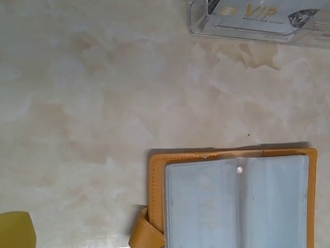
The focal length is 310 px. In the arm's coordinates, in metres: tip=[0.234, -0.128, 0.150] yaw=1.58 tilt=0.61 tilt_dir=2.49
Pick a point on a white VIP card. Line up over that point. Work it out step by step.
White VIP card: pixel (266, 7)
Spot straight below the gripper: (110, 168)
Gap right in the picture: about 0.108 m
Gap up in the picture: about 0.120 m
Picture right, in the arm's axes = (cos(yaw), sin(yaw)) = (cos(1.58), sin(1.58)) = (-0.009, 1.000)
Picture up, in the arm's axes = (-sin(yaw), cos(yaw)) = (-1.000, -0.009)
Move = gap right * picture right + gap up * picture up = 0.108 * (-0.009, 1.000) + 0.120 * (-1.000, -0.009) = (-0.121, 0.107) m
Target = tip + move = (0.234, -0.128) + (-0.121, 0.107) = (0.113, -0.021) m
Length of the move = sqrt((-0.121)^2 + 0.107^2) = 0.162 m
Already lined up (within 0.02 m)? 0.162 >= 0.02, so no
